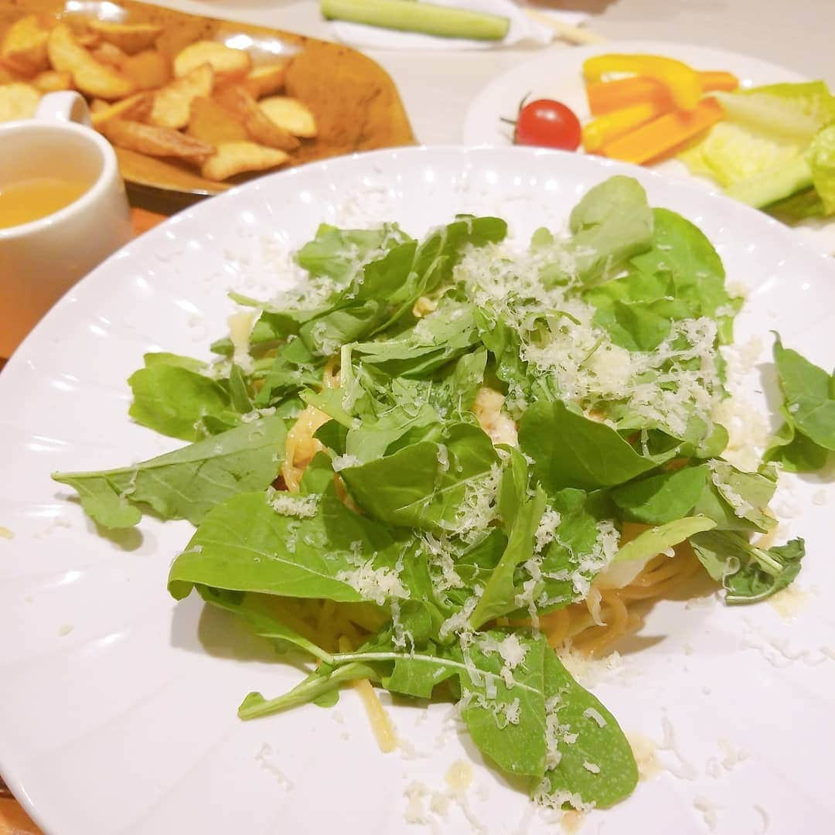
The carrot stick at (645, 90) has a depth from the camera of 21 inches.
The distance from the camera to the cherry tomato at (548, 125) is 20 inches.
